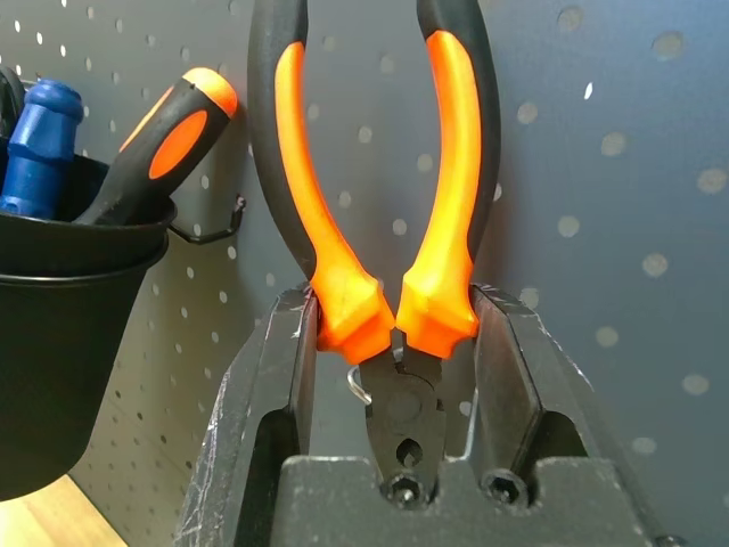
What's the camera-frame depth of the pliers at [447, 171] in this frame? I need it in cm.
Somewhere near 12.0 centimetres.

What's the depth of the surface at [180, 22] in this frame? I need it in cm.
Somewhere near 19.2 centimetres.

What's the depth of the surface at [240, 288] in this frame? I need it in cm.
Somewhere near 21.3 centimetres.

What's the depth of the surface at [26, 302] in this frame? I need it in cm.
Somewhere near 13.3 centimetres.

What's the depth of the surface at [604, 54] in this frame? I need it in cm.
Somewhere near 11.6 centimetres.

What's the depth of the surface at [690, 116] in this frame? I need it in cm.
Somewhere near 10.9 centimetres.

